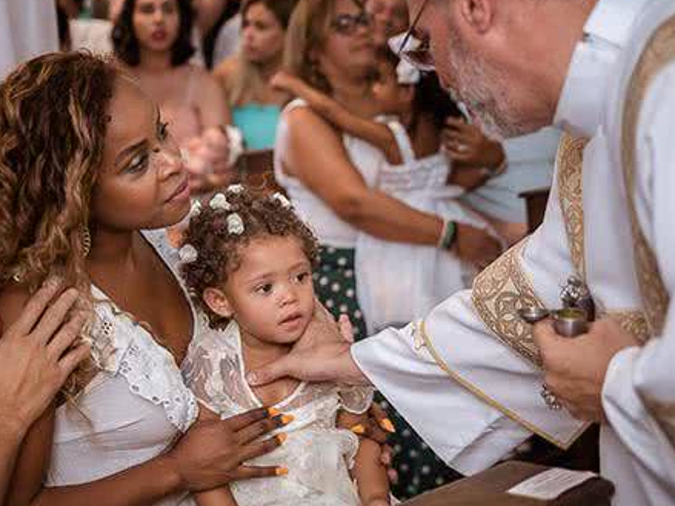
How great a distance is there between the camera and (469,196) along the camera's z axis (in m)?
5.38

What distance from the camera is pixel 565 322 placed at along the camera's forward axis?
6.99ft

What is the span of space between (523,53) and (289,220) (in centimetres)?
92

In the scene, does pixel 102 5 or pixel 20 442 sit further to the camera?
pixel 102 5

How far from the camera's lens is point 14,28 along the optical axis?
4233 mm

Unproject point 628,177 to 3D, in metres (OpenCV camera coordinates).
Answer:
(0.44, -0.11, 1.97)

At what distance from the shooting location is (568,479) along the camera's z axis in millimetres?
2104

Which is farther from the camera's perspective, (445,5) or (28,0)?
(28,0)

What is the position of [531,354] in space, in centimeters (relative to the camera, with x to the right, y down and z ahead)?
(39, 20, 262)

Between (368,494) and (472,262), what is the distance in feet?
6.92

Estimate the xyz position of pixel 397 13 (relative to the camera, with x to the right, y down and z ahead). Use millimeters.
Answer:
(253, -1015, 5473)

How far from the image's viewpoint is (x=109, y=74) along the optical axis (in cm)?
263

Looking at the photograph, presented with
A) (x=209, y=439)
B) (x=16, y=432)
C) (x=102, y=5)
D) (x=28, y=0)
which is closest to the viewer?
(x=16, y=432)

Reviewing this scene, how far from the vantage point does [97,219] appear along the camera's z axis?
104 inches

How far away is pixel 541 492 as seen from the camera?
2.04 m

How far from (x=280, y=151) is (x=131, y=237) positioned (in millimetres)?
2000

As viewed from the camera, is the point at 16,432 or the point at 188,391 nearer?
the point at 16,432

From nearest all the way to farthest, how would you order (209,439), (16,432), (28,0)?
(16,432) < (209,439) < (28,0)

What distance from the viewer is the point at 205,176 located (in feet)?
18.8

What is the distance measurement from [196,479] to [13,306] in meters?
0.51

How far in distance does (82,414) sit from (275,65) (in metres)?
4.18

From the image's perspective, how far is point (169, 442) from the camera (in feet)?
8.79

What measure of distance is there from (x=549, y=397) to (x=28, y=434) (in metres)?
1.00
